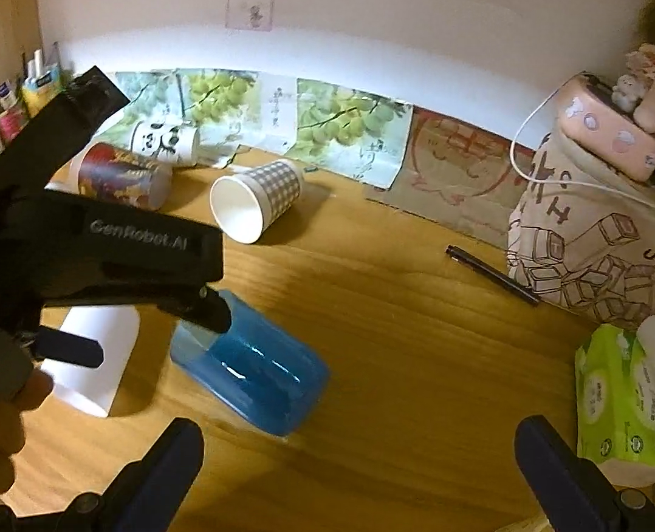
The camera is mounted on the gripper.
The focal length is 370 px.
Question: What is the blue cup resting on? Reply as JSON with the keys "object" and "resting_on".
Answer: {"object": "blue cup", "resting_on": "wooden desk"}

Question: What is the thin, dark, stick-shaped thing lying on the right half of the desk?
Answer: It looks like a black pen.

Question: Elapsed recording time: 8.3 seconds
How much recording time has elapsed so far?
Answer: The elapsed recording time is 8.3 seconds.

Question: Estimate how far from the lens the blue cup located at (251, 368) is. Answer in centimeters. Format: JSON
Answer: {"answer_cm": 22.5}

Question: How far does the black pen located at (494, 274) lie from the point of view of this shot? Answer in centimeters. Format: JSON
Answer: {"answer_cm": 35.4}

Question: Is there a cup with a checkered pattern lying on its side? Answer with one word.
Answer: Yes

